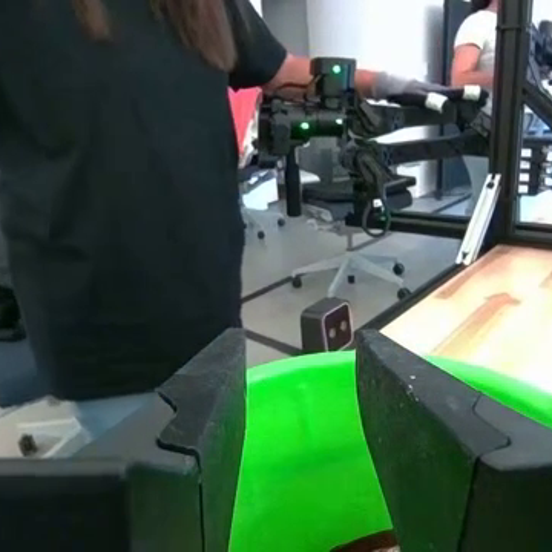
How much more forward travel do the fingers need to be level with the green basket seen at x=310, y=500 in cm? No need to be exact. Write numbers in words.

Eight centimetres

